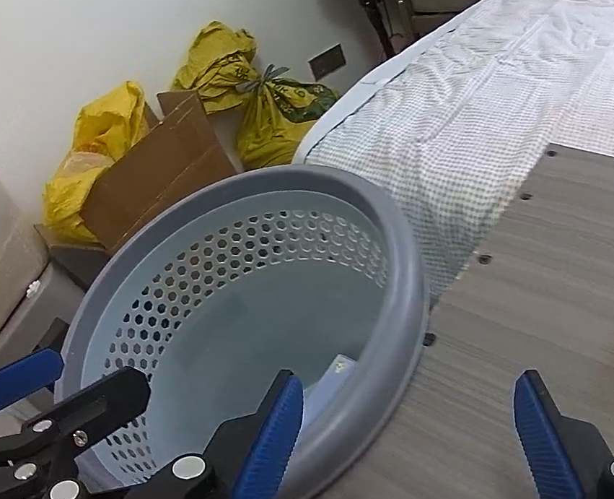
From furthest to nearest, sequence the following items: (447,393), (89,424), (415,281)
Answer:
(415,281)
(447,393)
(89,424)

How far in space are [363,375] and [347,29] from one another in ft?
5.542

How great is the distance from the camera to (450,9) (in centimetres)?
113.5

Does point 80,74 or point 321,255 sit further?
point 80,74

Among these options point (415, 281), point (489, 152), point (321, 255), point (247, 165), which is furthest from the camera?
point (247, 165)

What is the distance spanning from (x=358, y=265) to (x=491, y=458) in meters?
0.206

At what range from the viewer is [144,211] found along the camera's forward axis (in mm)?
1000

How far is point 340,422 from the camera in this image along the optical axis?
0.175 m

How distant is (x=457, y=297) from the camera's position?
0.735 feet

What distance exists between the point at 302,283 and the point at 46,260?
2.577 ft

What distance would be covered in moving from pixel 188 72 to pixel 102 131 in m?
0.382

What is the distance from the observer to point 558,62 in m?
0.525

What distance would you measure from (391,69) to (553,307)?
62.1 cm

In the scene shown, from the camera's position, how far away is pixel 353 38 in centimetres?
163.2

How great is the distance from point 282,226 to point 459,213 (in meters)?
0.178

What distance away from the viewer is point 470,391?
0.185 m

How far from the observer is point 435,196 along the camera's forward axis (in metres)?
0.442

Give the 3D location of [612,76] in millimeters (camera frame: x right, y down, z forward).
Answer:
(388, -244, 455)

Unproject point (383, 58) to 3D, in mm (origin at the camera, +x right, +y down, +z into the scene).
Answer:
(278, -776, 1669)

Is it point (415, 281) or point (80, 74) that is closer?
point (415, 281)

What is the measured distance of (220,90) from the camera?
124.6 cm

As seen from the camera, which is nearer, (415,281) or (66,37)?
(415,281)

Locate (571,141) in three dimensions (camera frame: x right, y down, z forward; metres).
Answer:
(0.273, -0.121, 0.401)
